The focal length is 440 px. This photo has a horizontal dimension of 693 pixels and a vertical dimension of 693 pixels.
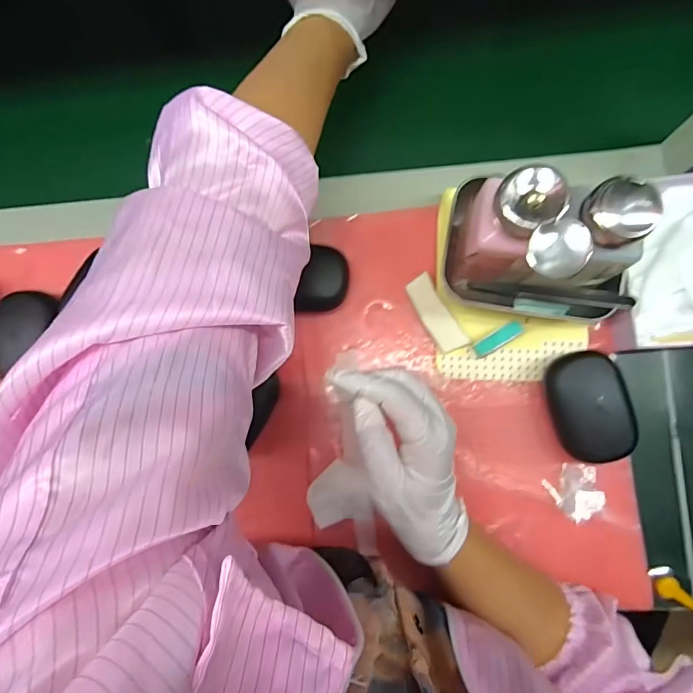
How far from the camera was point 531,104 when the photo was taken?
0.54m

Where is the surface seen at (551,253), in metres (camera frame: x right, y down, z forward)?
(0.117, -0.053, 0.252)

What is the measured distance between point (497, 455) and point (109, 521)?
30.4 cm

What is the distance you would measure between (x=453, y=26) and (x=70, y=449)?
59.7 cm

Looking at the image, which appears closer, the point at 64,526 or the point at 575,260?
the point at 64,526

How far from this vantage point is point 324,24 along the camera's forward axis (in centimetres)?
32.1

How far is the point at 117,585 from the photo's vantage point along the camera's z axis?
0.464 ft

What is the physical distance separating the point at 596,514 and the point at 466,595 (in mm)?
131

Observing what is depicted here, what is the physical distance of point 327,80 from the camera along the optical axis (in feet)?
1.06

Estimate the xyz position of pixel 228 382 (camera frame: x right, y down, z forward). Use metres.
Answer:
(-0.058, 0.018, 0.216)

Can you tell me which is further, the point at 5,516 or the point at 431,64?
the point at 431,64

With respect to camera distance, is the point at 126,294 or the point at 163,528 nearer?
the point at 163,528

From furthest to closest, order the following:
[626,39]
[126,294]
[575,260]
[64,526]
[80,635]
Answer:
[626,39] > [575,260] > [126,294] > [64,526] > [80,635]

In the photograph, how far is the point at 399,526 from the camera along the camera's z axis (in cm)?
28.8

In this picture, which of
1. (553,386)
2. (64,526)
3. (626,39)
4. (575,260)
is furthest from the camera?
(626,39)

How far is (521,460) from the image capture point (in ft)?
1.22

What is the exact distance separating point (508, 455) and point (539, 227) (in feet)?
0.66

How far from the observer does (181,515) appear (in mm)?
160

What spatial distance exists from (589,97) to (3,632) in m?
0.65

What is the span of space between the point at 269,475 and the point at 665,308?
350 mm

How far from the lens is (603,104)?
50.6cm

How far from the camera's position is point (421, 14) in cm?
52.2

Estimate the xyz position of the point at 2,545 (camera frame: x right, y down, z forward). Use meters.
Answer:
(-0.113, 0.065, 0.145)
